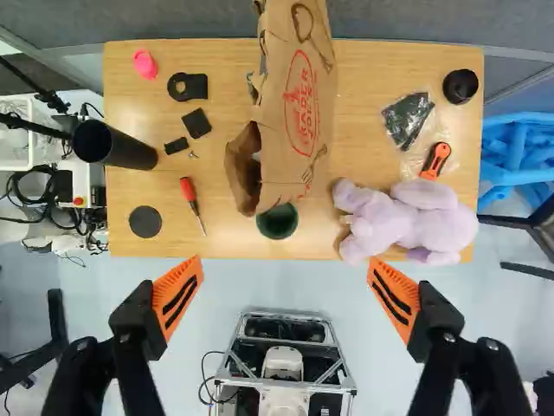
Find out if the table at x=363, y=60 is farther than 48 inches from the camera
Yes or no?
no
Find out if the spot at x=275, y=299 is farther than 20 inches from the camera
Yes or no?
yes
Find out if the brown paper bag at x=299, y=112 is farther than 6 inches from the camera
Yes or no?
yes
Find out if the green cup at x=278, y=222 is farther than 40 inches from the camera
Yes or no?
no
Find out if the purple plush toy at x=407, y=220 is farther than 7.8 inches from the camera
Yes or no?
yes
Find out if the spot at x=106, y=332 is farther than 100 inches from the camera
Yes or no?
no
